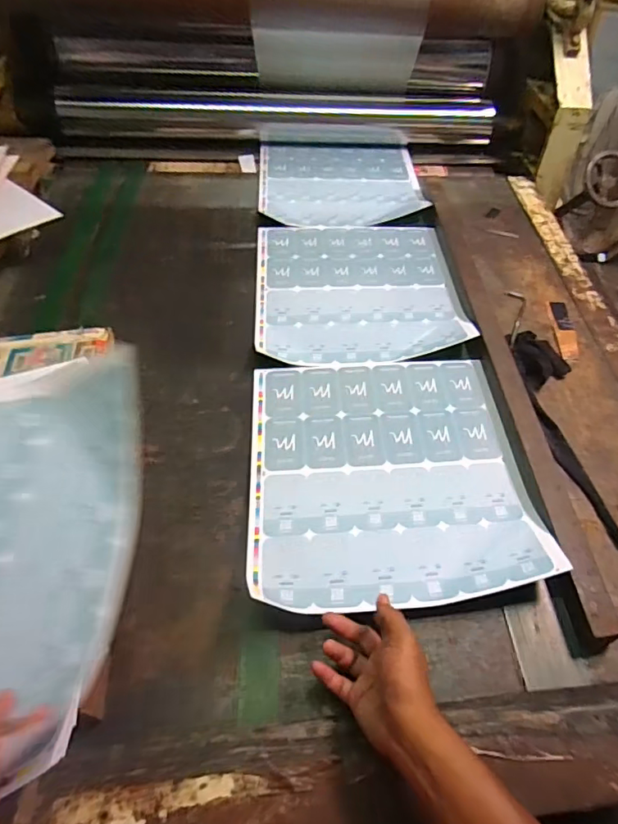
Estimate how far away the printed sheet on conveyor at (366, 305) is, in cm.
93.5
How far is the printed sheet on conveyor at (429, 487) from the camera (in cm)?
69.1
